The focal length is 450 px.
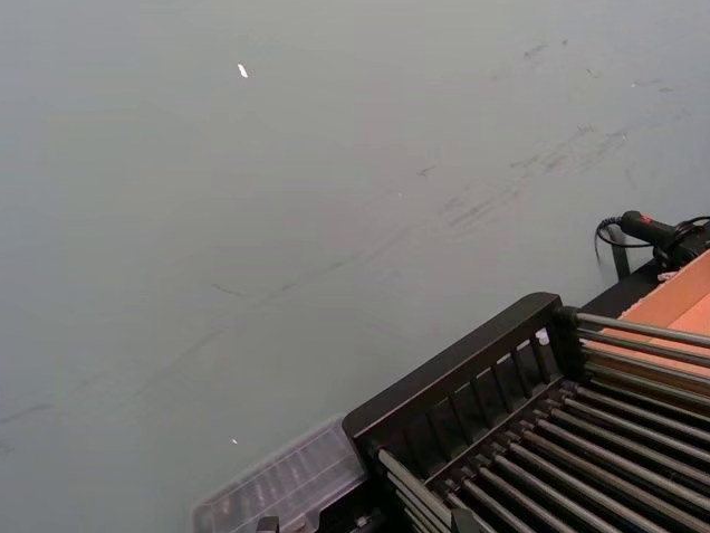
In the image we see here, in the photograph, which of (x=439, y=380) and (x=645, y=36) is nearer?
(x=439, y=380)

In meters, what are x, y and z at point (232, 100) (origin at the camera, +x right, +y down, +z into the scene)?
(-0.101, -0.137, 0.364)

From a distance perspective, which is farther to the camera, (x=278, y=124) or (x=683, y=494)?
(x=278, y=124)

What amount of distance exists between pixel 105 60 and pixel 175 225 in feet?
0.443

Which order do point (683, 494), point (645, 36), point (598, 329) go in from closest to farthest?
point (683, 494), point (598, 329), point (645, 36)

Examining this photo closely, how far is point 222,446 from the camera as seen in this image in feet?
1.531

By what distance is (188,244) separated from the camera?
15.67 inches

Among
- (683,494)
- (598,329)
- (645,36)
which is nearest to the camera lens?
(683,494)

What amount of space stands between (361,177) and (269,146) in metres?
0.092

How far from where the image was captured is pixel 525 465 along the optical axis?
14.10 inches

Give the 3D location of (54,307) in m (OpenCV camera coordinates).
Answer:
(-0.262, 0.036, 0.383)

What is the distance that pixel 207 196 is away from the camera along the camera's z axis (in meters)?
0.389

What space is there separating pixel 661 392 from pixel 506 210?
0.800ft

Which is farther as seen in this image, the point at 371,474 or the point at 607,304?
the point at 607,304

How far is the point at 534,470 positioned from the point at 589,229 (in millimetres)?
344

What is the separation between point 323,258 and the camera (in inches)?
17.43

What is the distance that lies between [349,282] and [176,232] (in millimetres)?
174

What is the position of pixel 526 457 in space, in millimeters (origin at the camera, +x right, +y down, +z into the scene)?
(140, 157, 360)

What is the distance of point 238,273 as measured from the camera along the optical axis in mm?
420

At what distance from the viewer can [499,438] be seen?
0.392 meters

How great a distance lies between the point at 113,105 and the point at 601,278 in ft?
1.976

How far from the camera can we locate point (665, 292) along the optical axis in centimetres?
41.1

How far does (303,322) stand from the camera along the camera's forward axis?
457 mm
